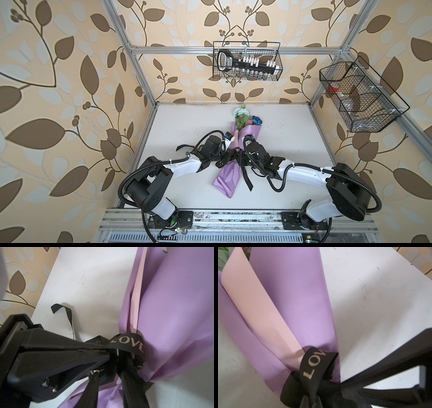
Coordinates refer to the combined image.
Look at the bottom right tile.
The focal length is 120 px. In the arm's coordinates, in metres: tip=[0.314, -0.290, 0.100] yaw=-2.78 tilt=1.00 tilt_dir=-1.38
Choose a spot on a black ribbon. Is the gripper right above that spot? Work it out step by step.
Black ribbon: pixel (313, 363)
Going straight down, the gripper lands at: (295, 405)
Offset right in the picture ≈ -0.001 m
Offset up in the picture ≈ 0.025 m
Picture right, in the arm's axes = (cos(yaw), sin(yaw)) = (cos(-2.78), sin(-2.78)) = (-0.935, -0.354)
Picture up, in the arm's axes = (-sin(yaw), cos(yaw)) = (0.354, -0.935)
Move = offset right * picture right + offset up * picture up = -0.001 * (-0.935, -0.354) + 0.025 * (0.354, -0.935) = (0.010, -0.023) m
Target = tip + move = (0.314, -0.290) + (0.010, -0.023) = (0.324, -0.313) m
Length of the move = sqrt(0.010^2 + (-0.023)^2) = 0.025 m
Lined up (within 0.02 m)? 0.025 >= 0.02, so no
